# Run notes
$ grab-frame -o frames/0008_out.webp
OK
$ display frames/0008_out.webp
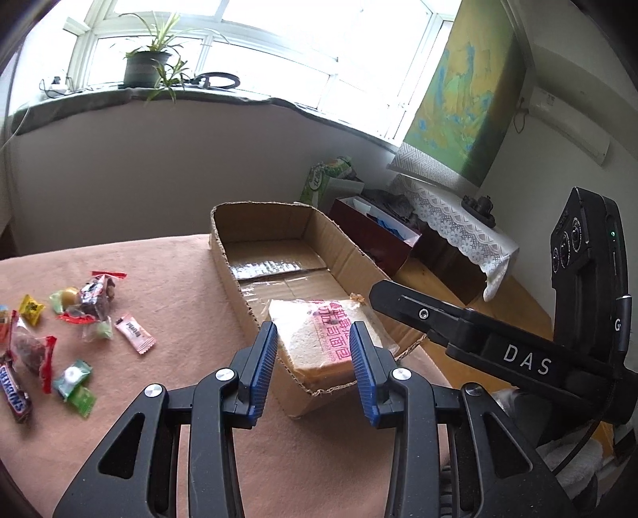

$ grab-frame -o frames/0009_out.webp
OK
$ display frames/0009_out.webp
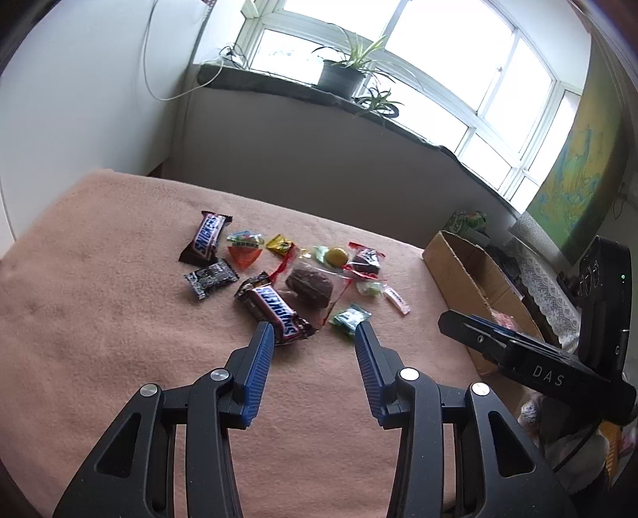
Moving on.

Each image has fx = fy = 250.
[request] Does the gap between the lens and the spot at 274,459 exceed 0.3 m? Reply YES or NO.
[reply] NO.
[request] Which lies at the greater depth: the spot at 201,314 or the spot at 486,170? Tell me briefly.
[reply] The spot at 486,170, by depth.
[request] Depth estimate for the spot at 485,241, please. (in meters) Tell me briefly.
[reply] Depth: 0.901 m.
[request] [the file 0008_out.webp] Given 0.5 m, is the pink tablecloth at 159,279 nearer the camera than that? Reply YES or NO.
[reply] YES.
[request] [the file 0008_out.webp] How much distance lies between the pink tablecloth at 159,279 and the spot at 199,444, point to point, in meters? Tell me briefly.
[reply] My estimate is 0.252 m.
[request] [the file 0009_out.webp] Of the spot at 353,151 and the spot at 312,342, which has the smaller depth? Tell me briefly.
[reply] The spot at 312,342.
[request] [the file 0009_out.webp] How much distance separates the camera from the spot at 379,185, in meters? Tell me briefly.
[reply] 0.813 m from the camera.
